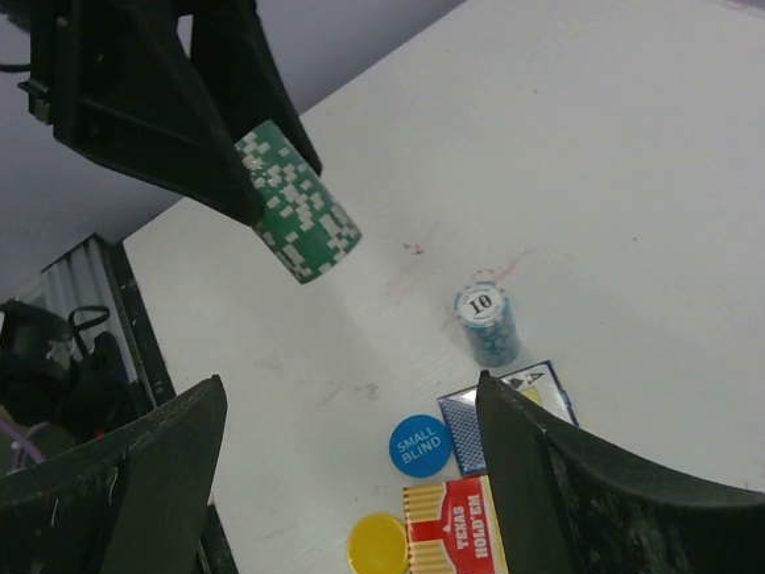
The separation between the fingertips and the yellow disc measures 27.6 cm.
